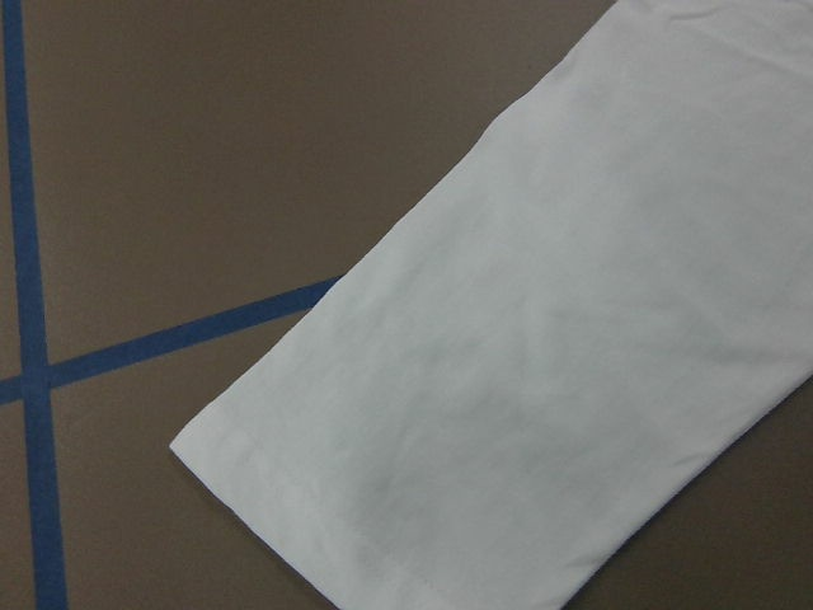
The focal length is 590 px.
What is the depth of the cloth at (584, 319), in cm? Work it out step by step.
Real span ≈ 14.7 cm
Edges: (444, 178), (717, 453)
Apparent span = sqrt((717 - 444)^2 + (453 - 178)^2) = 387 px
Depth = focal length * real span / apparent span = 590 * 14.7 / 387 = 22.4 cm
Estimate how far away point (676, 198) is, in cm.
24.4
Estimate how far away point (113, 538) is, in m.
0.196
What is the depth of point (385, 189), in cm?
25.1
